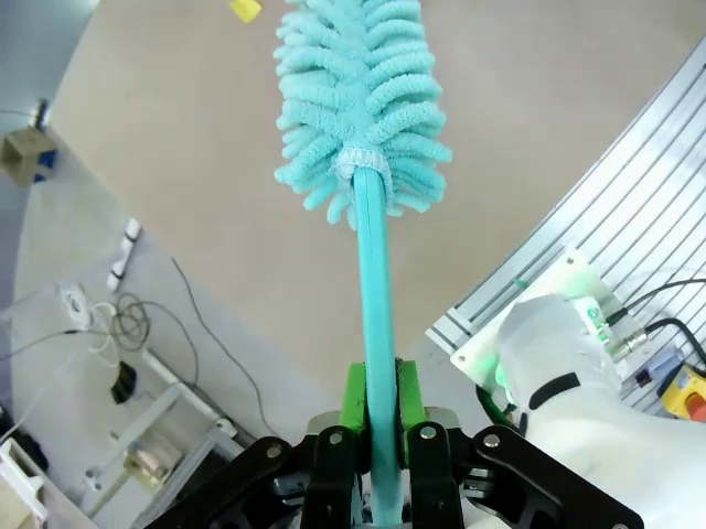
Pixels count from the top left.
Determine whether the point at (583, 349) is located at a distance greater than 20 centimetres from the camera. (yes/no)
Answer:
Yes
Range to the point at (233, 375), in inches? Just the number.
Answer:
64.9
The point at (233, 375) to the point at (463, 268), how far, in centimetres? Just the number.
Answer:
149.1
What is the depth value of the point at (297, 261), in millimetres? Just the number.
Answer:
424
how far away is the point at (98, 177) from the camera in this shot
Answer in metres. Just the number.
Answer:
0.452
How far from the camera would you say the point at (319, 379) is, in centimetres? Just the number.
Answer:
46.9
